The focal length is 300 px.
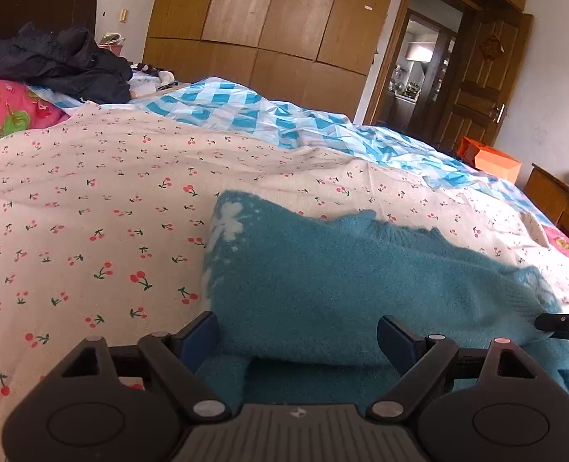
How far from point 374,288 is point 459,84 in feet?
10.353

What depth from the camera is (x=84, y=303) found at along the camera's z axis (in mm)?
164

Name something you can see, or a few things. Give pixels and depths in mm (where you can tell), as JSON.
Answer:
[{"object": "blue checked quilt", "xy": [254, 115]}, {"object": "orange box", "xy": [491, 160], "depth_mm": 1048}, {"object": "cherry-print bedsheet", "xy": [71, 217], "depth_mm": 228}, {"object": "small teal sweater", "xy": [336, 282], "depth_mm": 208}, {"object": "wooden wardrobe", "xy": [279, 18], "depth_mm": 1753}]

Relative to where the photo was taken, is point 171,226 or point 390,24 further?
point 390,24

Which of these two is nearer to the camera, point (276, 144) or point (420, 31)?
point (276, 144)

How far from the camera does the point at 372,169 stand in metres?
0.471

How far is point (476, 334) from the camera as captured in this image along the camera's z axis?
7.55 inches

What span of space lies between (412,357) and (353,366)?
3.01 inches

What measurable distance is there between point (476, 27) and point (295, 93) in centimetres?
211.5

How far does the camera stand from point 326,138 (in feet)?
2.177

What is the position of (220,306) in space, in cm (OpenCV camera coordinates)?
(-3.6, 4.2, 16.3)

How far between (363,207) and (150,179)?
26.8 centimetres

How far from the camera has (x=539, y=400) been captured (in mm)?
45

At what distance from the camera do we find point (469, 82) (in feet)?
7.510

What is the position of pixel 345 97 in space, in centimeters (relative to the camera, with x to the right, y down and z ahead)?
(44.8, -101.2, 212.0)

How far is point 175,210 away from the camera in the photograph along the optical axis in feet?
0.934

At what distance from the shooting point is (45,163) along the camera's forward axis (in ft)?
0.968

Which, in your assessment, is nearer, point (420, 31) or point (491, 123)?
point (491, 123)
